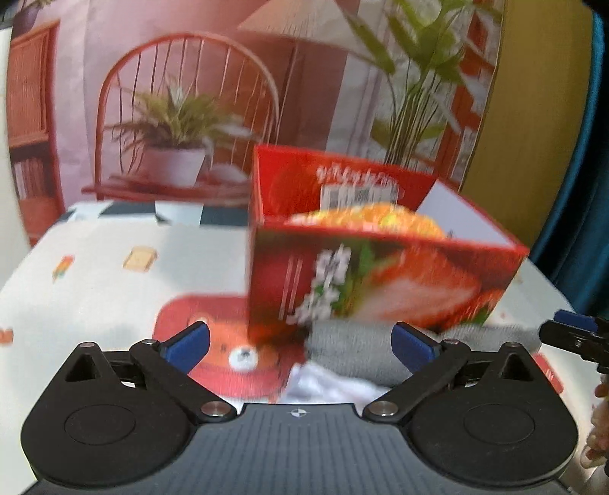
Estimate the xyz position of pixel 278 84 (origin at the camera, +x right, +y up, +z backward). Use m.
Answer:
(-0.042, 0.339, -0.485)

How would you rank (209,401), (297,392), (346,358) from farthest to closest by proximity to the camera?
(346,358) > (297,392) > (209,401)

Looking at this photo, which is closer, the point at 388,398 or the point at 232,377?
the point at 388,398

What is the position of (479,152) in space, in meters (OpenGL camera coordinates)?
(0.477, 0.276, -0.606)

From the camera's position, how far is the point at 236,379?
0.728 feet

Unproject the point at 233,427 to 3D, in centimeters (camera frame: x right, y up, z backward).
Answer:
(-1.4, -3.7, -5.2)

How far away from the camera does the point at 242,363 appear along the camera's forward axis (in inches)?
9.33

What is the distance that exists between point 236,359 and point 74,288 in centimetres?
21.7

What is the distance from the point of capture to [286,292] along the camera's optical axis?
0.226 m

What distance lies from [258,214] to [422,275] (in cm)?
15.1

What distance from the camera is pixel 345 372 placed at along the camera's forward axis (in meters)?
0.203

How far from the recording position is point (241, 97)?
49.1 cm

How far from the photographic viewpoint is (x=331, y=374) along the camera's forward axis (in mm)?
192

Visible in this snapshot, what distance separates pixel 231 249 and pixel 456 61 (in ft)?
2.116

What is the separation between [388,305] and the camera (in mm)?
253

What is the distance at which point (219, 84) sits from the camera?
46.6cm

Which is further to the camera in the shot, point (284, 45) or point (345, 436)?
point (284, 45)

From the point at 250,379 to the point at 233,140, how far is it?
18.81 inches

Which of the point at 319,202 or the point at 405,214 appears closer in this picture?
the point at 405,214

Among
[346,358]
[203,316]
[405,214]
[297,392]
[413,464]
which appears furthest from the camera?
[405,214]

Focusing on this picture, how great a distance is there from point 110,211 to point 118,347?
301 mm

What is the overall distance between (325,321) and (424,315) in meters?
0.115

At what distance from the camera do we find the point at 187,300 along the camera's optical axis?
11.28 inches
